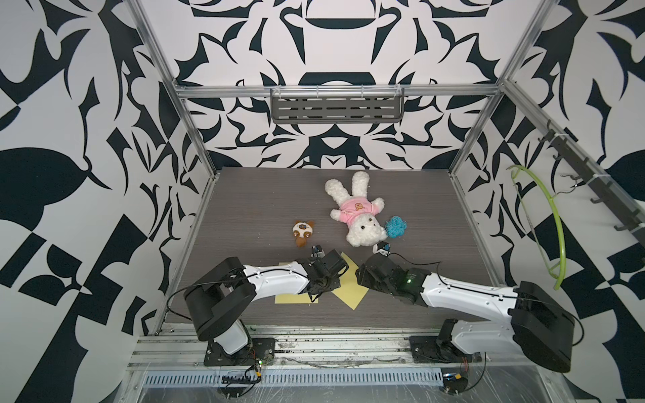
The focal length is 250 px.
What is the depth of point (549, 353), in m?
0.41
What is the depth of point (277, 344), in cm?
76.6
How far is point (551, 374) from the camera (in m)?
0.72
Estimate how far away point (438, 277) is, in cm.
57.8
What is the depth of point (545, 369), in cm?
44.9
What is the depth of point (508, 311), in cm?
45.0
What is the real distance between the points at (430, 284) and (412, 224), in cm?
48.9
